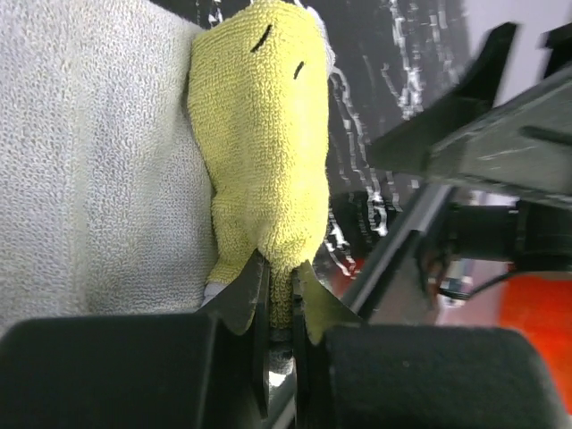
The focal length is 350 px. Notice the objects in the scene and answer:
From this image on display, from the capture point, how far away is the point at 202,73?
136mm

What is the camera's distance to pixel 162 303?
14.2 cm

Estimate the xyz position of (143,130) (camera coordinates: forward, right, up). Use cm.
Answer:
(13.4, -5.6, 3.4)

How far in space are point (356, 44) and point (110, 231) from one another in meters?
0.220

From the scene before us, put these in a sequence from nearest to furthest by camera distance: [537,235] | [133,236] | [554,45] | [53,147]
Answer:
[53,147] → [133,236] → [554,45] → [537,235]

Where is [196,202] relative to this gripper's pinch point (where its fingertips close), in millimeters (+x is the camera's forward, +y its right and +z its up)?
(4, -38, 26)

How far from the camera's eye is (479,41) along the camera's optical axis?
1.773 feet

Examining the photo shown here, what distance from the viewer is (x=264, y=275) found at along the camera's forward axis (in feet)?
0.373

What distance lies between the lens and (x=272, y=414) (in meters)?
0.208

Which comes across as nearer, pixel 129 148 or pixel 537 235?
pixel 129 148

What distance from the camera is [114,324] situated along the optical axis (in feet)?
0.110

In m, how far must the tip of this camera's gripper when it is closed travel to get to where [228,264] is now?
0.024

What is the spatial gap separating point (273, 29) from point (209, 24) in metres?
0.057

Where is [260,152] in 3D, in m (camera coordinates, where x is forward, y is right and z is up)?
(0.121, -0.009, 0.023)

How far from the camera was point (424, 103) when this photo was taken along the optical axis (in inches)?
14.44

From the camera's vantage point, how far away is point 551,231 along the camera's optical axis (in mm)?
317

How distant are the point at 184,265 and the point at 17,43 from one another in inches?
3.69

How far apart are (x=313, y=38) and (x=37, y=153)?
0.100 meters

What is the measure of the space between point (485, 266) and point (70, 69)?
1.954 feet

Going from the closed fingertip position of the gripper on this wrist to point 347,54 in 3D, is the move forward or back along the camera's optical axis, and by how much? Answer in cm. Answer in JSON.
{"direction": "forward", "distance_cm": 9.9}

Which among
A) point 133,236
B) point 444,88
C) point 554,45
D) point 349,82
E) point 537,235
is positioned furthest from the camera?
point 444,88

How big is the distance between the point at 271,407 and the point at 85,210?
0.515 ft

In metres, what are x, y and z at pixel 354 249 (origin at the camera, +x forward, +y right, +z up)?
(0.259, 0.050, -0.024)

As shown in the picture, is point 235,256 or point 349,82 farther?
point 349,82

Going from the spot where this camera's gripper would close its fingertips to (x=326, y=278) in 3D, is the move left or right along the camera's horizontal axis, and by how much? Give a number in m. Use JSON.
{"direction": "right", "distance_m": 0.028}

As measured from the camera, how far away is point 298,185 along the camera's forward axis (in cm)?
12.1

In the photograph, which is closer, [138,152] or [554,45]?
[138,152]
